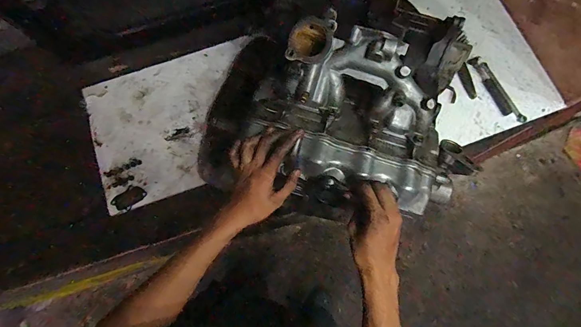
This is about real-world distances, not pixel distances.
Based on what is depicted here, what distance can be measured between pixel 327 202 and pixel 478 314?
1215 millimetres

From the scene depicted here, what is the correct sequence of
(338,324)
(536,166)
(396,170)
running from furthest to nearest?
1. (536,166)
2. (396,170)
3. (338,324)

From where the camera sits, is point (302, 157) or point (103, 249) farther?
point (103, 249)

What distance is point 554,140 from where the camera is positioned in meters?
1.385

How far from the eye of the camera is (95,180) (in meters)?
0.753

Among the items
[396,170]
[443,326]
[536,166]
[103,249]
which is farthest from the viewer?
[536,166]

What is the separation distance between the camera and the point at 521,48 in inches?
33.25

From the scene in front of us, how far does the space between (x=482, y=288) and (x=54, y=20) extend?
5.565 ft

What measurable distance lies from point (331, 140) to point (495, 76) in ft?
1.977

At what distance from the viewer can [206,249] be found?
451 mm

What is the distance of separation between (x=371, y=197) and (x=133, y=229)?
23.63 inches

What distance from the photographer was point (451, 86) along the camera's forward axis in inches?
31.78

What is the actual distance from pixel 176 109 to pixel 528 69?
92.6 centimetres

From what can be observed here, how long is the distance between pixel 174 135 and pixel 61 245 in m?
0.347

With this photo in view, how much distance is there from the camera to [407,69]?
1.476 feet

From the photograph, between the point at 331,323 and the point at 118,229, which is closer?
the point at 331,323

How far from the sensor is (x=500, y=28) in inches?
33.69

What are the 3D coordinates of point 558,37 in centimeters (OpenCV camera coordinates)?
(66.6, -31.4, 78.4)

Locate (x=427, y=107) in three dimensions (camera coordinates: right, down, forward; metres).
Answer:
(0.201, -0.082, 0.464)

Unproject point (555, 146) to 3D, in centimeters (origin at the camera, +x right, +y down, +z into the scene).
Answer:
(117.7, -7.5, 140.1)

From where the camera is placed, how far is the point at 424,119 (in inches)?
19.20

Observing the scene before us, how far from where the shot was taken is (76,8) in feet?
2.103

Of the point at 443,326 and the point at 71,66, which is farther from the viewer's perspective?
the point at 443,326
